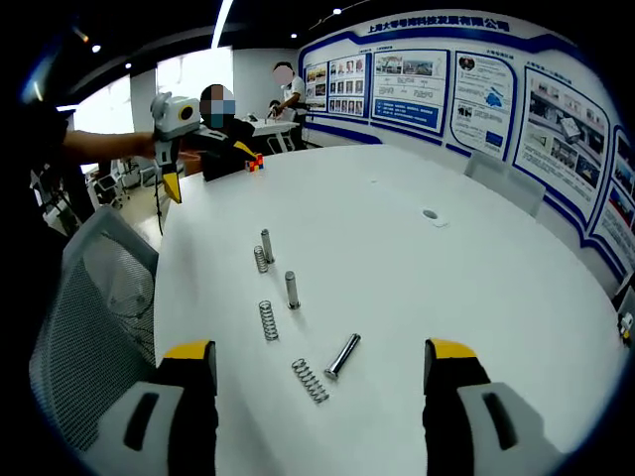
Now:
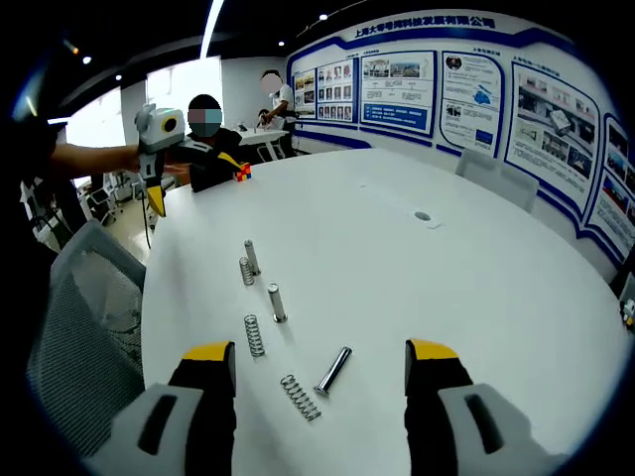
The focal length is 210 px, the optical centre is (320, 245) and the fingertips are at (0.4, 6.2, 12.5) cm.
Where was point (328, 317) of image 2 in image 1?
[339, 306]
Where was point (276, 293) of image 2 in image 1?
[292, 280]
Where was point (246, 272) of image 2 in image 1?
[260, 260]
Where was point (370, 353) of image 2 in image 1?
[379, 342]
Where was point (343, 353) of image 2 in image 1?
[353, 339]
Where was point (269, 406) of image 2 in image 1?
[280, 387]
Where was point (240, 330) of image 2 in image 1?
[254, 315]
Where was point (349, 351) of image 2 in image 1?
[358, 338]
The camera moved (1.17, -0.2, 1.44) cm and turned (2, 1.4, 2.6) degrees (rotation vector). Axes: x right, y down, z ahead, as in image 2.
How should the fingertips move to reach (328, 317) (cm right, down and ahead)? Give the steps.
Match in image 1: (339, 306)
Lens distortion: small
Without the rotation = (339, 306) rotated by (-2, -1.4, -2.6) degrees = (337, 313)
Shift in x = 337 - 328 = 9 px, too small to triangulate
Estimated depth ~ 24.6 cm
Right of the camera ~ 1.0 cm
Down from the camera ~ 8.9 cm
From the fingertips = (right, down, depth) - fingertips = (1.0, 8.9, 24.6) - (0.4, 6.2, 12.5) = (0.6, 2.7, 12.1) cm
Between the fingers? no
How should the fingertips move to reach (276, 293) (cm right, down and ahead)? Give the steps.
Match in image 1: (292, 280)
Lens distortion: too large to triangulate
Estimated depth ~ 21.0 cm
Right of the camera ~ -4.6 cm
Down from the camera ~ 4.9 cm
From the fingertips = (right, down, depth) - fingertips = (-4.6, 4.9, 21.0) - (0.4, 6.2, 12.5) = (-5.0, -1.3, 8.5) cm
Between the fingers? no
